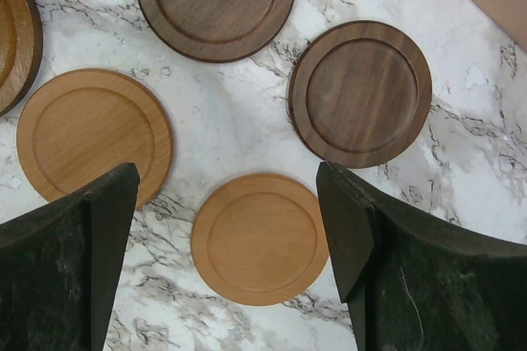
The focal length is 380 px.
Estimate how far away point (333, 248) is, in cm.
12.6
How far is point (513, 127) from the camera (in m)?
0.247
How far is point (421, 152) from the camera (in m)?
0.245
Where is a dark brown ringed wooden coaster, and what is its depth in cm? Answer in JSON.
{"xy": [360, 84], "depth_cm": 22.7}
